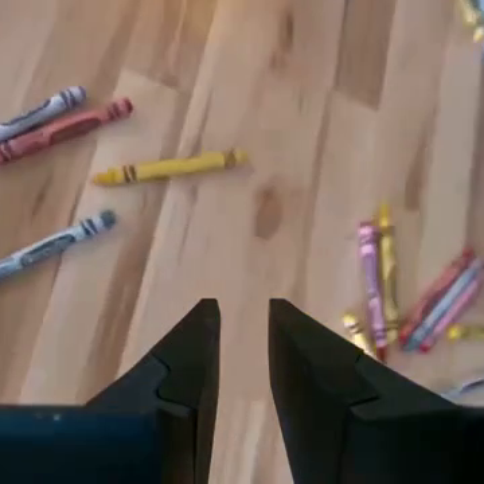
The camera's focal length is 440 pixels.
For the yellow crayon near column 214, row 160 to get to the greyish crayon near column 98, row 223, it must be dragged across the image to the left.
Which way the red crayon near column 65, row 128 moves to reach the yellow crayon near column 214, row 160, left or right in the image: right.
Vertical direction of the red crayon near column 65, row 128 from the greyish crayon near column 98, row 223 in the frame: up
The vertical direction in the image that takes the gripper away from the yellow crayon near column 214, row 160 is down.
